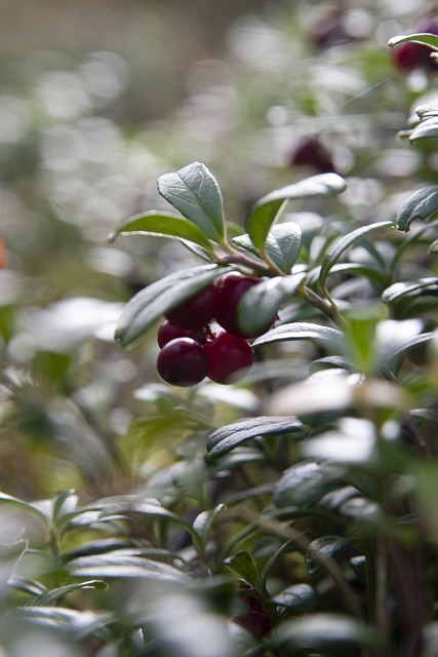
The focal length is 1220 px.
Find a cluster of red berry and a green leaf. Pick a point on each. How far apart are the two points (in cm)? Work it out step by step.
Cluster of red berry: at (204, 341), depth ≈ 18.7 cm
Green leaf: at (125, 568), depth ≈ 16.1 cm
Offset across the image ≈ 3.1 cm
Depth offset = 18.7 - 16.1 = 2.6 cm
Total distance = √(offset across the image² + depth offset²) = √(3.1² + 2.6²) = 4.0 cm
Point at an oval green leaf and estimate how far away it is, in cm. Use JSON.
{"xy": [161, 301], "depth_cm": 16.3}
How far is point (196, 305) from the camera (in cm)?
17.2
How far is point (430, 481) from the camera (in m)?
0.13
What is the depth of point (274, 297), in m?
0.16
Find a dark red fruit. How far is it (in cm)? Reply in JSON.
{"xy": [231, 301], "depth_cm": 17.1}
